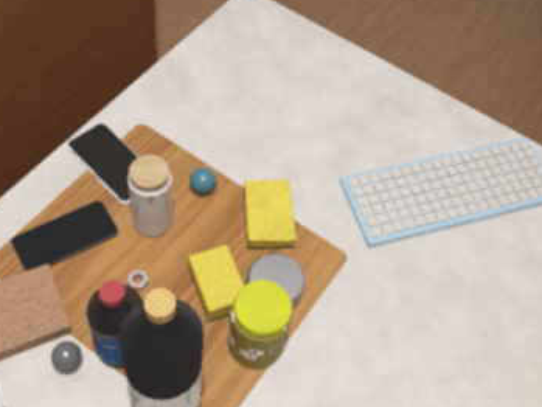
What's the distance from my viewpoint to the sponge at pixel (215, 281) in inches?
40.3 inches
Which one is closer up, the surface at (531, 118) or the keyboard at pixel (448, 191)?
the keyboard at pixel (448, 191)
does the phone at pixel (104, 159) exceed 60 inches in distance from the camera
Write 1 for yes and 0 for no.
0
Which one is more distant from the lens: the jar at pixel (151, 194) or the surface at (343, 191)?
the surface at (343, 191)
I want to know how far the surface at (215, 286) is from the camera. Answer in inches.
40.1 inches
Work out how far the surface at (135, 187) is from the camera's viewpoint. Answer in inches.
39.1 inches
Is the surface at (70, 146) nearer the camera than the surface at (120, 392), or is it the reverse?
the surface at (120, 392)
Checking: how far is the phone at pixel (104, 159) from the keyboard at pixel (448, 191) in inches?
21.9 inches
